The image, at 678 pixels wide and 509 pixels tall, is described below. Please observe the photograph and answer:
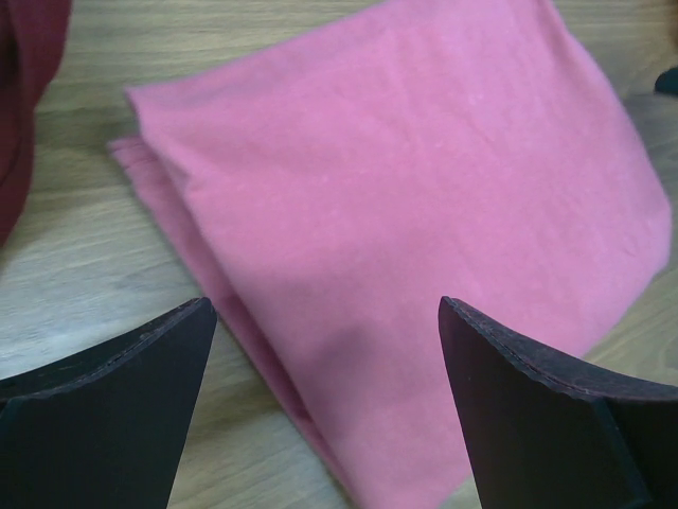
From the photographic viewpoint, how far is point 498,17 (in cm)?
23.7

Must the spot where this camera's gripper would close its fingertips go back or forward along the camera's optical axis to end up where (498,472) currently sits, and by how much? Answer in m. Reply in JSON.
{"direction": "back", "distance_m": 0.052}

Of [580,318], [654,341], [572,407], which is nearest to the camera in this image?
[572,407]

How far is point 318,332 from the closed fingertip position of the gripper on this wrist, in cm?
3.3

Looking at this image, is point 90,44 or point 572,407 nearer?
point 572,407

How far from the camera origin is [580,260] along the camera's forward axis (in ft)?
0.756

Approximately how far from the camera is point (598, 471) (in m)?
0.061

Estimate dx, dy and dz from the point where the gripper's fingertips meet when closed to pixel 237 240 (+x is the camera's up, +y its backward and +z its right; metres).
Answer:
(0.025, -0.020, -0.037)

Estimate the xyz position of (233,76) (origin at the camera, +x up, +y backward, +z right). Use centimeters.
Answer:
(8.0, -17.9, -4.7)

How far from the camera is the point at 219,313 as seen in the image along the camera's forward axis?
0.185 meters

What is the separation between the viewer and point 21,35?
0.117 meters

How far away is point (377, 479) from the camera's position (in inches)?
7.26

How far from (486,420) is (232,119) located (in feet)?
0.481

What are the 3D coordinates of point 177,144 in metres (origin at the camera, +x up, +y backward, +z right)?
(0.045, -0.160, -0.064)

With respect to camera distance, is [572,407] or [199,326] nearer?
[572,407]

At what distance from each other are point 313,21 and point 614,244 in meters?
0.214

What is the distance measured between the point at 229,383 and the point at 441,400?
0.323 feet

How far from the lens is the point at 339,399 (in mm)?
181

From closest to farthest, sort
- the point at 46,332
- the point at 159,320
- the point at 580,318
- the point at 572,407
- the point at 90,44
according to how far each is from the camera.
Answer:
the point at 572,407
the point at 159,320
the point at 46,332
the point at 90,44
the point at 580,318

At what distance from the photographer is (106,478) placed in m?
0.083

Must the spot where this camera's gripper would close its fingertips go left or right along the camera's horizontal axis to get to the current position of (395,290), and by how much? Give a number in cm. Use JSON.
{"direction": "right", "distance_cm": 3.1}

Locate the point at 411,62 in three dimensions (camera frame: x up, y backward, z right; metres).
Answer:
(0.104, -0.215, 0.036)

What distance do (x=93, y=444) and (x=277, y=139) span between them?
136 mm

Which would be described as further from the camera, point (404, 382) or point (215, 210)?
point (404, 382)

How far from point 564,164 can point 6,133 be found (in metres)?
0.260

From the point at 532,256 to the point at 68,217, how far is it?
0.224 metres

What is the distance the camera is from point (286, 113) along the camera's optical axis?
0.183 m
